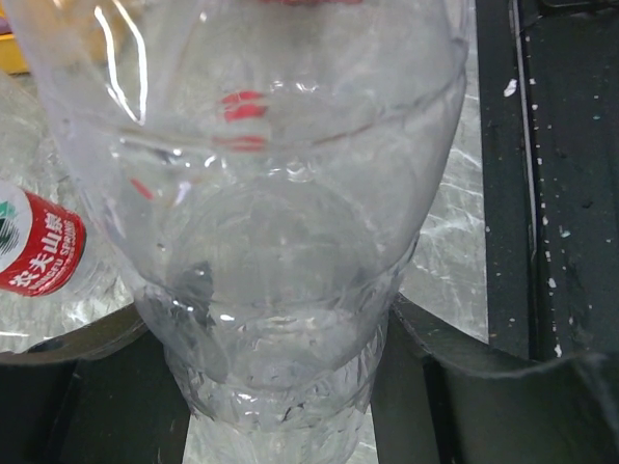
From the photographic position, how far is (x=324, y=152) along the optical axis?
262 millimetres

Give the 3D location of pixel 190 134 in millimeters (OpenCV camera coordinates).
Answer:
(-75, -62, 255)

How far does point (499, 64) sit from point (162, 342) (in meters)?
0.30

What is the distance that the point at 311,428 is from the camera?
11.4 centimetres

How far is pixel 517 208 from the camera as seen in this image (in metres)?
0.26

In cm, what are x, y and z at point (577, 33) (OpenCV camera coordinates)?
(18.9, -14.0, 28.6)

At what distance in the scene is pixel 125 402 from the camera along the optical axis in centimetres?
8.0

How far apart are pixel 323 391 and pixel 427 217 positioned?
0.611 feet

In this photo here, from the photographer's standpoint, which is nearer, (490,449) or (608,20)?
(490,449)

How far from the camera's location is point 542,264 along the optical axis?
9.73 inches

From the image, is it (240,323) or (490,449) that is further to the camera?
(240,323)

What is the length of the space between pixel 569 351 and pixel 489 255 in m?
0.07

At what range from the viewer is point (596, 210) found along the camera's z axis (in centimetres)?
24.7

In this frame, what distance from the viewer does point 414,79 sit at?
0.28 m

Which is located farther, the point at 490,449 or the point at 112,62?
the point at 112,62

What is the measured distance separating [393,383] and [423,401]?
0.079 ft

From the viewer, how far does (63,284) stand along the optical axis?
10.37 inches

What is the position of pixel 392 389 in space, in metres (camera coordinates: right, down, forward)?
(0.020, 0.039, 0.100)

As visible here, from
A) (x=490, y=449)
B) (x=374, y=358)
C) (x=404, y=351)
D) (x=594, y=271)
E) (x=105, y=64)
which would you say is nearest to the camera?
(x=490, y=449)

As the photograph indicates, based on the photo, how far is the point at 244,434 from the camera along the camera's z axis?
11.1 cm

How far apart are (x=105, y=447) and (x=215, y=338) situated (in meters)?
0.03

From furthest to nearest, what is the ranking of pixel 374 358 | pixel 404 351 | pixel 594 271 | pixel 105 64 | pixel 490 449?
pixel 105 64 > pixel 594 271 > pixel 374 358 > pixel 404 351 > pixel 490 449

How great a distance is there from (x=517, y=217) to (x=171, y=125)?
22.8 cm
